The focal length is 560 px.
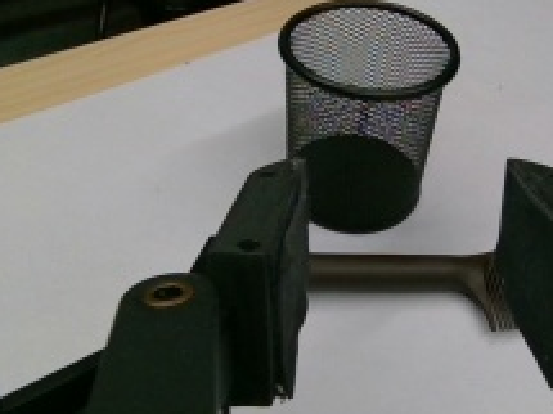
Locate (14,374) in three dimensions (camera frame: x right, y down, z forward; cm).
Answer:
(-11.3, 7.3, 26.6)

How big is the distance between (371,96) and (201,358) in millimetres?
199

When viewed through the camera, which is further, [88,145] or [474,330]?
[88,145]

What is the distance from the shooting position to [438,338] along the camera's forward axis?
268 mm

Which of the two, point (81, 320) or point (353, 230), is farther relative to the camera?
point (353, 230)

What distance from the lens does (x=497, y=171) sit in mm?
351

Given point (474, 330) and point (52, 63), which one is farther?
point (52, 63)

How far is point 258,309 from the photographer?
0.259ft

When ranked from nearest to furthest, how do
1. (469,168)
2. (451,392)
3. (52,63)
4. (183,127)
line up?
(451,392)
(469,168)
(183,127)
(52,63)

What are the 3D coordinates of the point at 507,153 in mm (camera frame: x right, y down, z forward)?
(158, -37, 363)

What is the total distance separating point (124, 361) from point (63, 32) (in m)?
1.810

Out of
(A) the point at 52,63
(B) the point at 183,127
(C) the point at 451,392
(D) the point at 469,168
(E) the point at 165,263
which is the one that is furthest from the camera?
(A) the point at 52,63

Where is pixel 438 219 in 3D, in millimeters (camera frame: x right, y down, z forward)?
(97, 8, 323)

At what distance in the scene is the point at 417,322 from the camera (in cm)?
27.5

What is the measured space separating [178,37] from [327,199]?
0.883 ft

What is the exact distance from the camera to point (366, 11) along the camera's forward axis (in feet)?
0.997

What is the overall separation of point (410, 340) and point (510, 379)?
0.051 meters

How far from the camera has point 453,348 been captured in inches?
10.39

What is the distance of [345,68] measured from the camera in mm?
329

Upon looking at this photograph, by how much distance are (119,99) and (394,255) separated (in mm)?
231

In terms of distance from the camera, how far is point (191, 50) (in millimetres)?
491

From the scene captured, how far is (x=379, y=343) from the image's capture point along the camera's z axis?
268 millimetres

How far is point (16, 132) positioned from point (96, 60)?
0.389 feet
